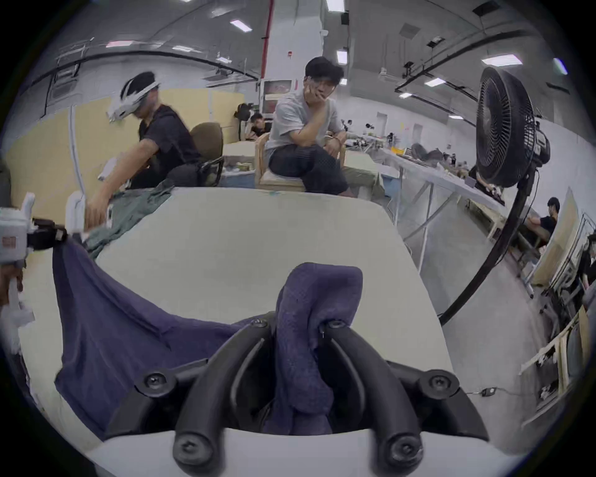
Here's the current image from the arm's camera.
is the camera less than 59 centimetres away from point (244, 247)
Yes
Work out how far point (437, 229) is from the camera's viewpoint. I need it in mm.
Around 1859 millimetres.
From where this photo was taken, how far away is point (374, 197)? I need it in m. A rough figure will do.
Close to 1.44 metres.
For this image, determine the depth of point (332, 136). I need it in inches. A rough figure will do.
Point (332, 136) sits about 37 inches away.
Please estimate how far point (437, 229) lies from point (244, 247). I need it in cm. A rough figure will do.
Estimated: 244 centimetres.
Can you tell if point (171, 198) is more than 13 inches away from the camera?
Yes
